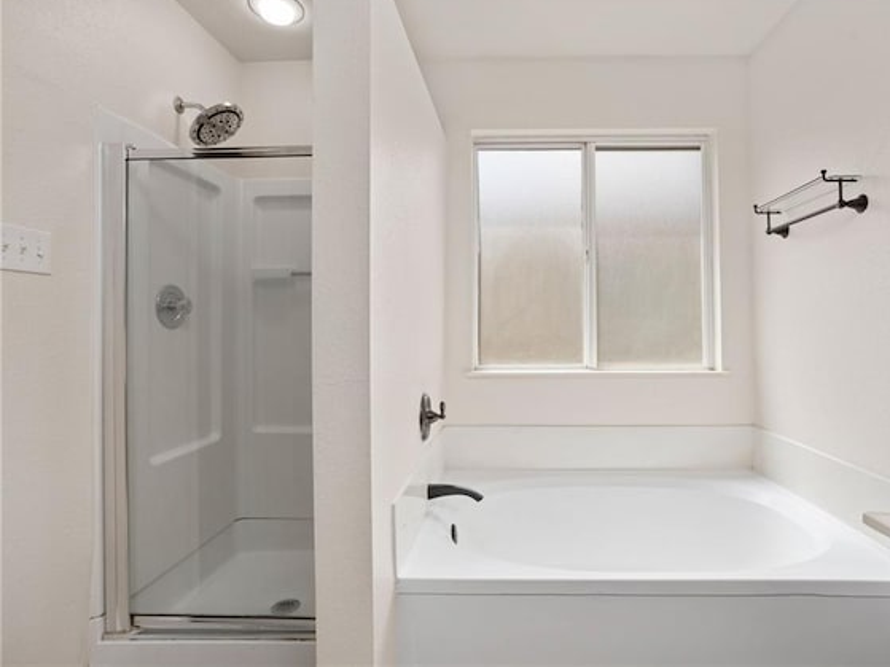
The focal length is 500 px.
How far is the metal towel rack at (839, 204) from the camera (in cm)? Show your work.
Endpoints: (753, 212), (861, 177)
Actual size ≈ 38.6 cm
Size in the image = sqrt((861 - 753)^2 + (212 - 177)^2) = 114 px
Depth = focal length * actual size / size in the image = 500 * 38.6 / 114 = 169.3 cm
